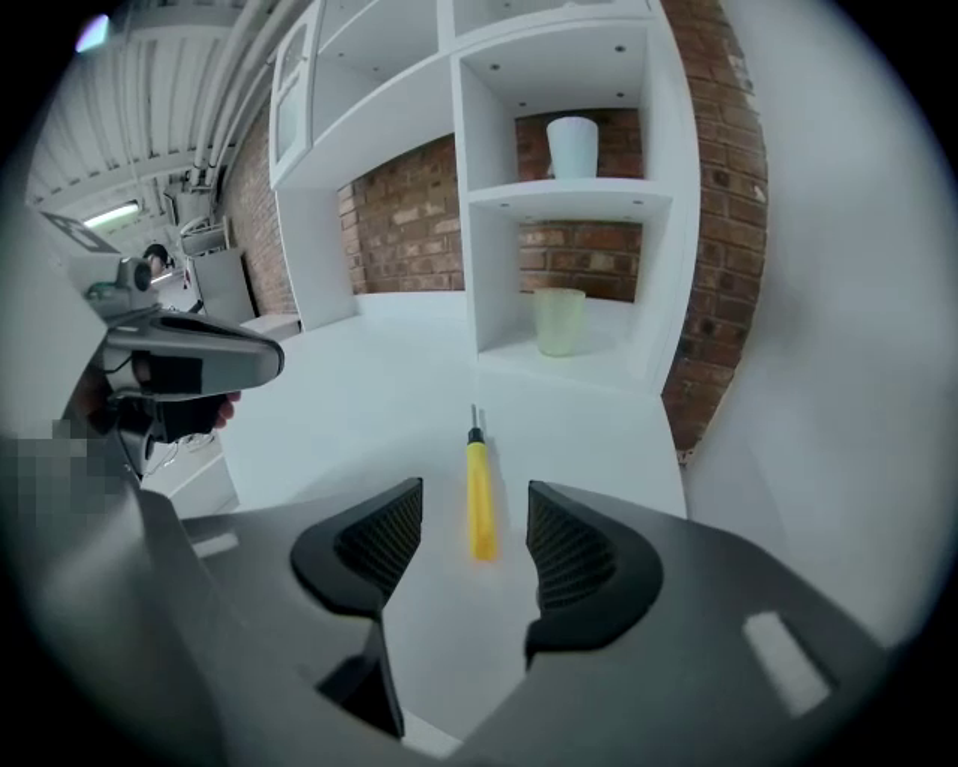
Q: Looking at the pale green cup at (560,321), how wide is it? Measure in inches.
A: Looks like 2.9 in.
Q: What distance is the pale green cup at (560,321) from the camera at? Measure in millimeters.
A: 324 mm.
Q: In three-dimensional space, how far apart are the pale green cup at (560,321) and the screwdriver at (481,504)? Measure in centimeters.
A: Around 27.4 cm.
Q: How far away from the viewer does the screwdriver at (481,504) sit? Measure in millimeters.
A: Roughly 150 mm.
